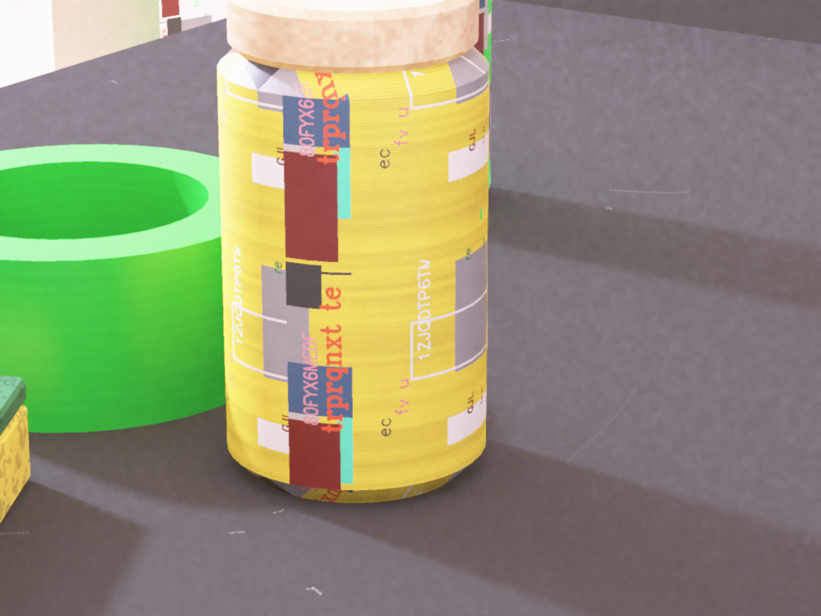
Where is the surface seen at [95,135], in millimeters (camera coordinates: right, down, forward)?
(-118, -64, 972)

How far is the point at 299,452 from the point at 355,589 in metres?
0.05

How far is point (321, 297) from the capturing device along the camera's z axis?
624 millimetres

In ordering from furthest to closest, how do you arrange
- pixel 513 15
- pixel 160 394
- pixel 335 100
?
pixel 513 15
pixel 160 394
pixel 335 100

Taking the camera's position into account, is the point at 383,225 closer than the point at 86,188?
Yes

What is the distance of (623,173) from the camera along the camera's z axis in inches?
36.37

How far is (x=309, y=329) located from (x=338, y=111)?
0.181ft

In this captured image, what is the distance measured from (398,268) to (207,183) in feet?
0.44

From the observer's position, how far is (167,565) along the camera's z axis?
613 millimetres

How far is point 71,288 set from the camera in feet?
2.23

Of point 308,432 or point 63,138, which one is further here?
point 63,138

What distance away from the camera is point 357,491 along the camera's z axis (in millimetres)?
640

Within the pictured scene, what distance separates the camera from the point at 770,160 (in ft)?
3.08

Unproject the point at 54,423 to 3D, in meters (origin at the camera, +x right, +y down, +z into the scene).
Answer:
(-0.094, 0.031, 0.691)

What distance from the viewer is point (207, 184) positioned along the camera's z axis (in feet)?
2.44

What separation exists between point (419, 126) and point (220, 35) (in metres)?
0.53

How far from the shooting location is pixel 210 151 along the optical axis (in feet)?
3.12
